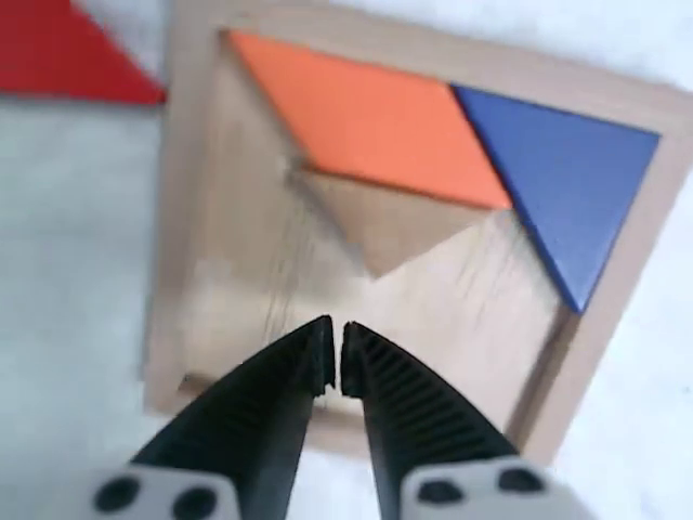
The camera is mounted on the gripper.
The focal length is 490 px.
the surface at [36, 329] z distance from camera (metres)	0.159
greater camera distance (the orange parallelogram at [374, 120], the square wooden tray at [200, 272])	square wooden tray
distance from the dark blue triangle at [563, 179] to the surface at [36, 329] (metres)	0.163
the wood-coloured triangle at [390, 222] z-depth (metres)	0.133
further back: the surface at [400, 493] or the surface at [491, 377]	surface at [491, 377]
